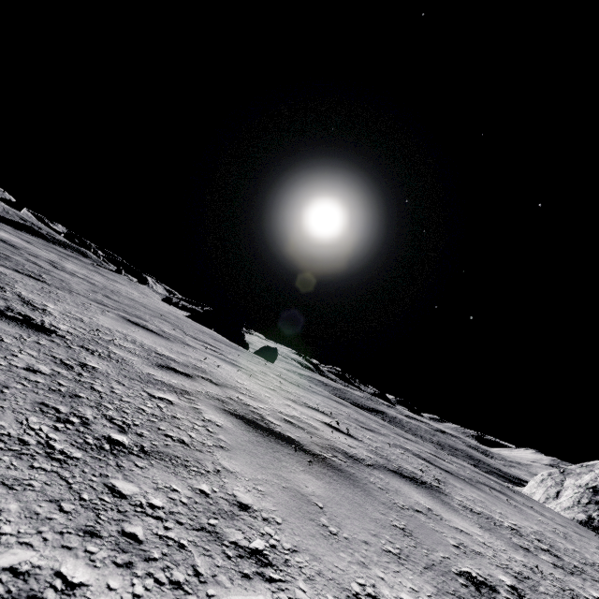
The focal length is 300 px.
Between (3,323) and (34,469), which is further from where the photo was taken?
(3,323)

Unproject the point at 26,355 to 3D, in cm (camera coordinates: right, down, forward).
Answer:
(-167, 34, 183)

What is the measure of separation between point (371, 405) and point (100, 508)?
264 feet

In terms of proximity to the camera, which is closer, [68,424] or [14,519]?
[14,519]

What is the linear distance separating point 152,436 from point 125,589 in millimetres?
866

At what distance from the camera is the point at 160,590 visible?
75 centimetres

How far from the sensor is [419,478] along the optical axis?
3.44 meters

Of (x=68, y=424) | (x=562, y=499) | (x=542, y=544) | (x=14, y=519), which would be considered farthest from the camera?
(x=562, y=499)

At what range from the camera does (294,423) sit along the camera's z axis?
10.6 ft

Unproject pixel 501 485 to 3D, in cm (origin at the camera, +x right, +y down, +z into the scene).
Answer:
(516, 476, 767)

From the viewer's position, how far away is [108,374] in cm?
213

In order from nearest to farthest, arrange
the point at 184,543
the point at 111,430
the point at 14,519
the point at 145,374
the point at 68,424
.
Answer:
the point at 14,519 < the point at 184,543 < the point at 68,424 < the point at 111,430 < the point at 145,374

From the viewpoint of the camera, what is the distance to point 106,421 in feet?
4.78

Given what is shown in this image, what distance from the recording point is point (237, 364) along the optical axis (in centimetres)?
658

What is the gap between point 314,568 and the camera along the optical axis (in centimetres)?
108

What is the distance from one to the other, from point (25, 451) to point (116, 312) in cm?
572

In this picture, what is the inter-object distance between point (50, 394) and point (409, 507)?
2399 mm

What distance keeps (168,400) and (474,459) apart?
70.8 meters

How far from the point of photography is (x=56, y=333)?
2.60m

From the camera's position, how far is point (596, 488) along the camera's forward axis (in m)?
10.6

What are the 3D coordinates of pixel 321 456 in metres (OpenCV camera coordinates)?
(0.18, 1.29, 2.47)

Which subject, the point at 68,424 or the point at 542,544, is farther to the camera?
the point at 542,544

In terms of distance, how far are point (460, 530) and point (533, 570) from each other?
49 cm
